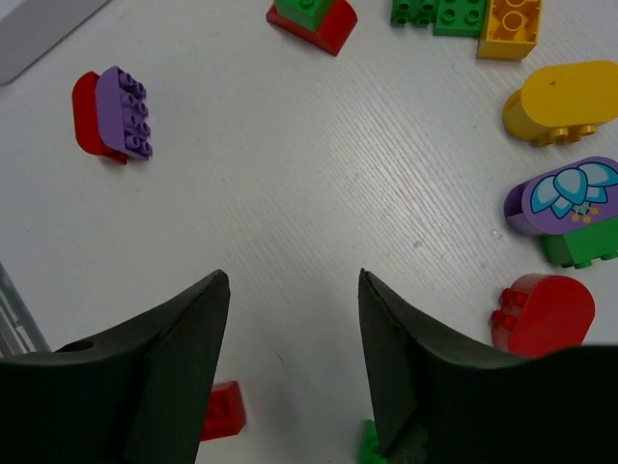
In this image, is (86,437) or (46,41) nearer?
(86,437)

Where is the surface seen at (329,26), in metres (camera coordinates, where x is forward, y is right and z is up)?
(0.266, 0.014, 0.149)

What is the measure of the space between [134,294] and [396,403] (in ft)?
0.863

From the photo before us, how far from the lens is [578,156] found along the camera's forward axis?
255 mm

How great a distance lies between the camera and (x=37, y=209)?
31.2cm

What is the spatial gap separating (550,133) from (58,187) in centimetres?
36.9

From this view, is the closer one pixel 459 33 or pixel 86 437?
pixel 86 437

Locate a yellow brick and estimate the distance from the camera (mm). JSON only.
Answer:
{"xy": [555, 101], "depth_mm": 229}

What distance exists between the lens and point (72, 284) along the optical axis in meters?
0.304

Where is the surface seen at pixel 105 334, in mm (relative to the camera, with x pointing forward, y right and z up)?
(86, -47, -22)

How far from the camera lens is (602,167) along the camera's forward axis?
0.733 ft

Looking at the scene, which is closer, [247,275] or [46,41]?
[247,275]

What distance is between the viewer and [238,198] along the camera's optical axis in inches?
11.31

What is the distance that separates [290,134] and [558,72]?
7.00 inches

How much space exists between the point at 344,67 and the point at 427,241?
0.142 metres

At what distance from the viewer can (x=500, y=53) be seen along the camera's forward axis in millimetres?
256

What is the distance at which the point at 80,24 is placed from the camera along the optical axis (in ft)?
1.026

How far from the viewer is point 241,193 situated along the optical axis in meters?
0.287
